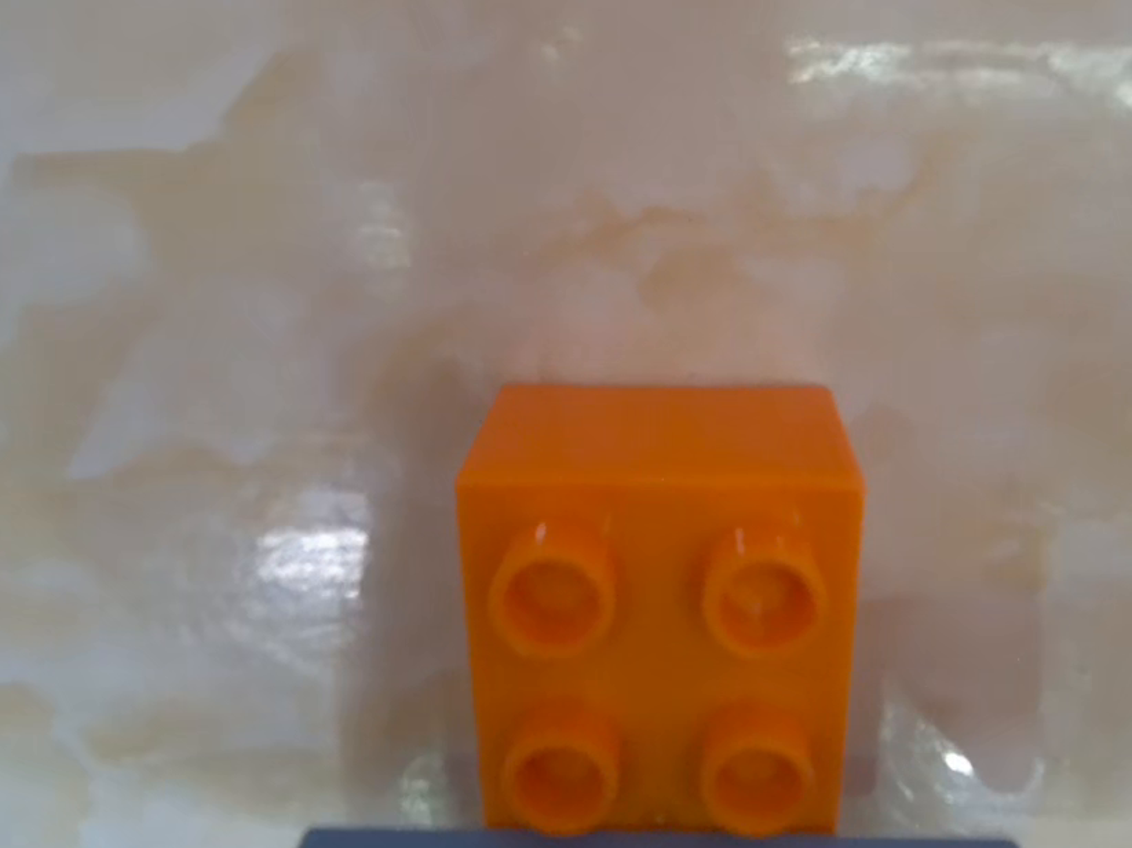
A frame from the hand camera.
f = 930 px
The picture puts the orange brick at a depth of 72 millimeters.
The orange brick has a width of 31 millimeters.
